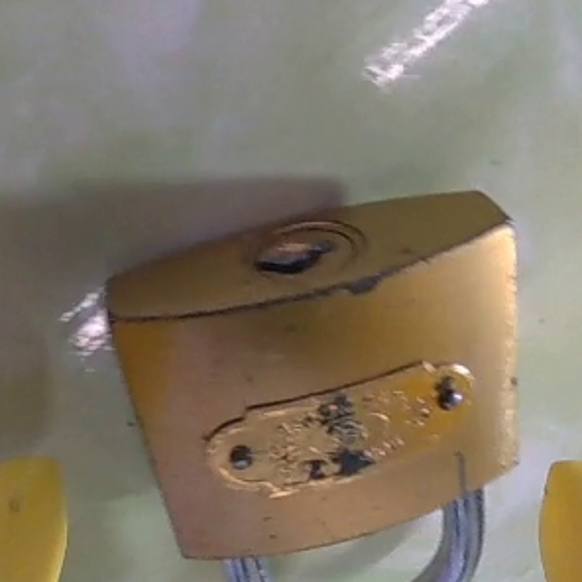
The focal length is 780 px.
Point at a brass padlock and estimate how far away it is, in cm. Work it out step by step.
Position in the image: (323, 374)
Edges: (158, 482), (516, 382)
Apparent size = √((516 − 158)² + (482 − 382)²) = 372 px
Real size ≈ 4.3 cm
Distance from the camera = focal length × real size / apparent size = 780 × 4.3 / 372 = 9.0 cm
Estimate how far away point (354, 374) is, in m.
0.09
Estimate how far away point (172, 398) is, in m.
0.08
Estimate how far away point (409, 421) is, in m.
0.09
